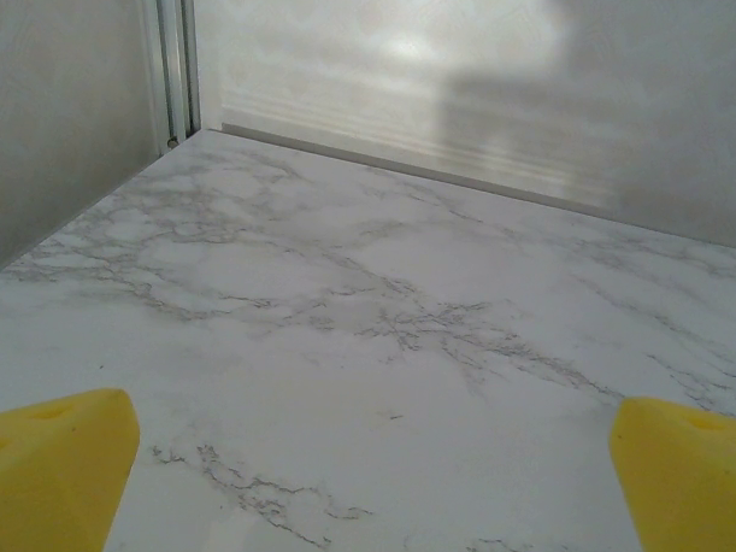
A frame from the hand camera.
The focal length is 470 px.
How far does the surface at (x=230, y=157) lie from the point of view of this shot?
43.2 centimeters
Find the distance between the surface at (x=199, y=185) and the camera.
38.7 centimeters
How far off is the surface at (x=435, y=420) from whoever took this picture?
23.7 centimeters
Estimate how far the surface at (x=116, y=545) lies from the surface at (x=199, y=185) in the physical scene.
27.9 centimeters
If I'm looking through this camera, how far away is the surface at (x=116, y=545)?
17.3 centimeters
Looking at this photo, what's the depth of the surface at (x=236, y=354)?
25.2 centimeters
Give me the range from the camera to the surface at (x=218, y=168).
41.4 centimeters
Looking at this photo, what's the depth of the surface at (x=290, y=195)?
39.4 centimeters
